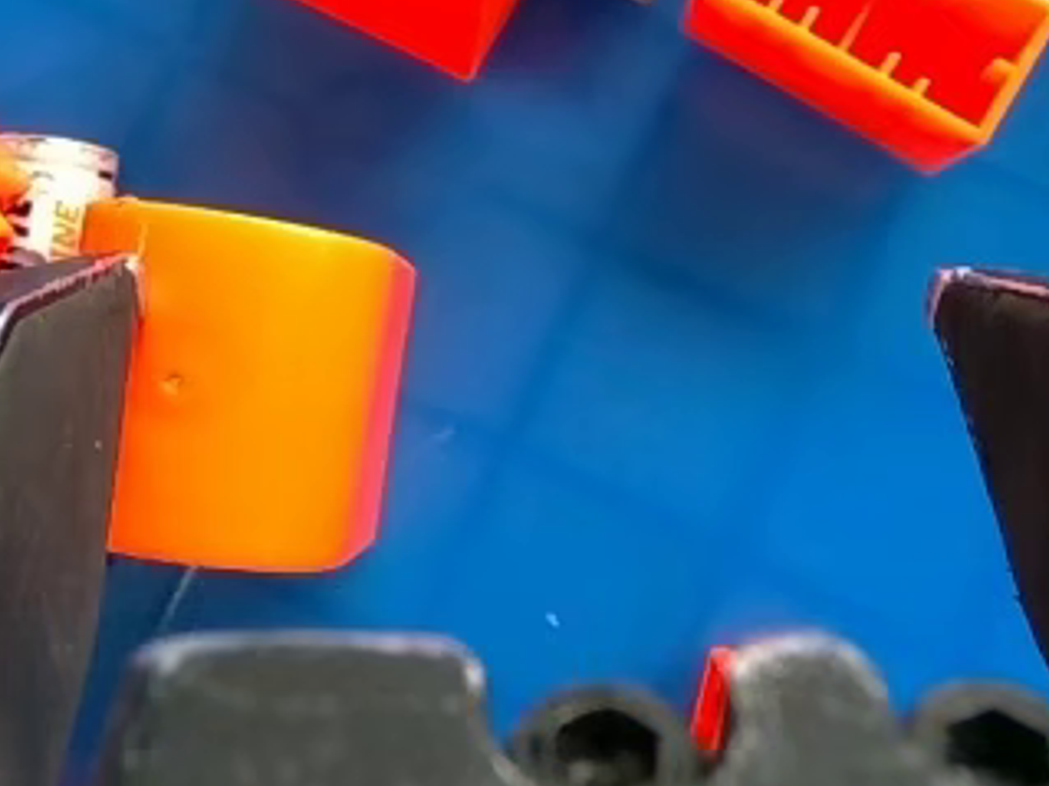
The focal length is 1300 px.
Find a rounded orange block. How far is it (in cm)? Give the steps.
Location: (274, 333)
Endpoints: (202, 563), (255, 219)
Size in pixels = √((255 − 202)² + (563 − 219)²) = 348 px
Actual size ≈ 3.1 cm
Distance from the camera = focal length × actual size ÷ size in pixels = 1300 × 3.1 ÷ 348 = 11.6 cm
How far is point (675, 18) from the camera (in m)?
0.149
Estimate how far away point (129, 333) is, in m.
0.109
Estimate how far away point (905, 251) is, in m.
0.144
